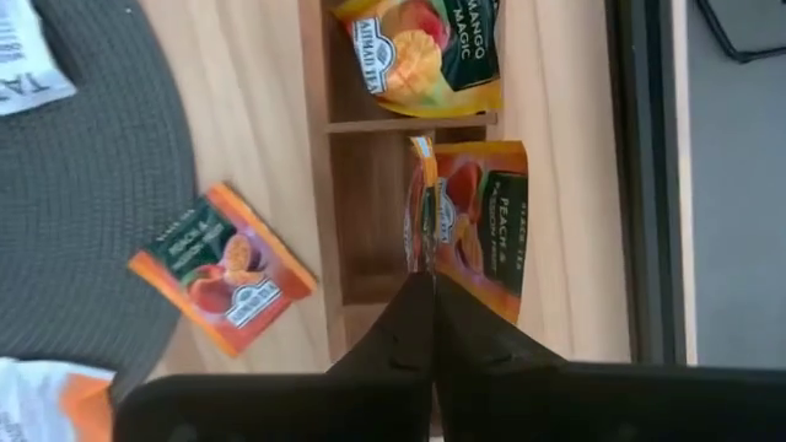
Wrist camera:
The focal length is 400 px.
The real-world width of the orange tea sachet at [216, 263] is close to 72 mm.
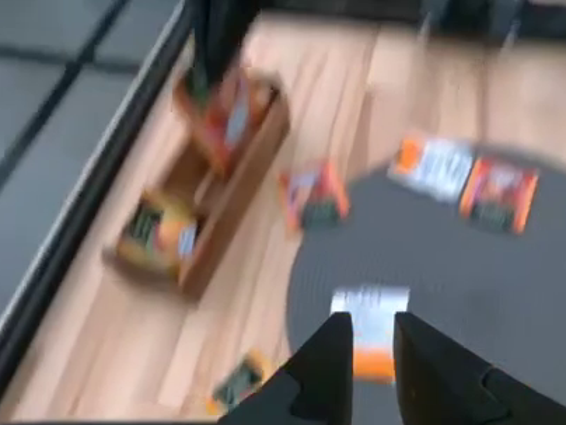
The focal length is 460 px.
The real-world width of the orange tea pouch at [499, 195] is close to 67 mm.
